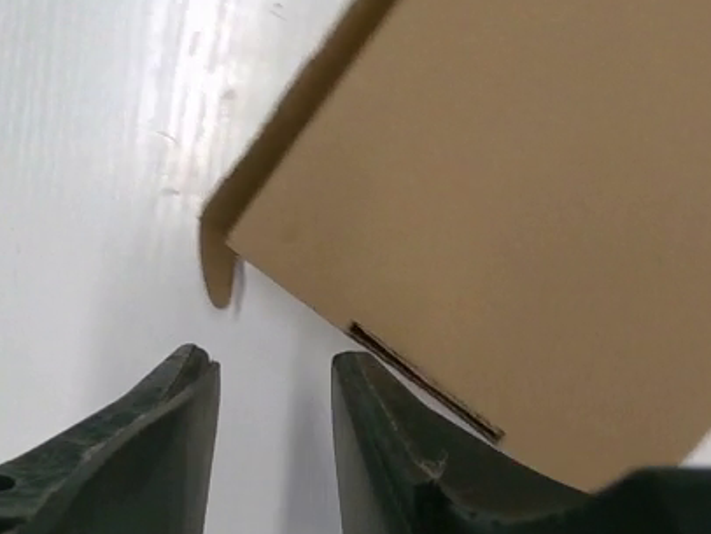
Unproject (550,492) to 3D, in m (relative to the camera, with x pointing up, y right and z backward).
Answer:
(-0.024, 0.020, -0.073)

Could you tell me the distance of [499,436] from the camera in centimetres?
18.3

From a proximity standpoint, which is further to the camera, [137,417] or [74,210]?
[74,210]

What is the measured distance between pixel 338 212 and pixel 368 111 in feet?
0.088

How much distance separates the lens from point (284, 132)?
0.609ft

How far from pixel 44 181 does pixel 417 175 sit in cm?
12.0

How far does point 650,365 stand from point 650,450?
0.022 meters

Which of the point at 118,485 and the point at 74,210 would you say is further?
the point at 74,210

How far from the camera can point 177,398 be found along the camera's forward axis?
107mm

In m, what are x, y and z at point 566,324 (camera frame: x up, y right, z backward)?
(-0.015, 0.053, -0.180)

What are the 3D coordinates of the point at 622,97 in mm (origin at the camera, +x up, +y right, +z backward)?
(42, 65, -177)

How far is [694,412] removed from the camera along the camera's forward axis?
181mm

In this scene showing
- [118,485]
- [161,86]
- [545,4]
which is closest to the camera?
[118,485]

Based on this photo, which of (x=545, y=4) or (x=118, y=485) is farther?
(x=545, y=4)

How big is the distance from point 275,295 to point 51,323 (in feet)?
0.244

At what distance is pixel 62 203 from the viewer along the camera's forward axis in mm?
212

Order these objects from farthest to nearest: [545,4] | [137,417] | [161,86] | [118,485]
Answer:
1. [161,86]
2. [545,4]
3. [137,417]
4. [118,485]

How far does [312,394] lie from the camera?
215mm

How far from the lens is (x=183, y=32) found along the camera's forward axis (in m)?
0.208

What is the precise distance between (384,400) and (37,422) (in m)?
0.155

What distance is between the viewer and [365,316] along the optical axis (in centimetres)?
18.1

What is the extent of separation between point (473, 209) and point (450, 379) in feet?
0.145

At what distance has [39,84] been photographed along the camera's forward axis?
209 millimetres
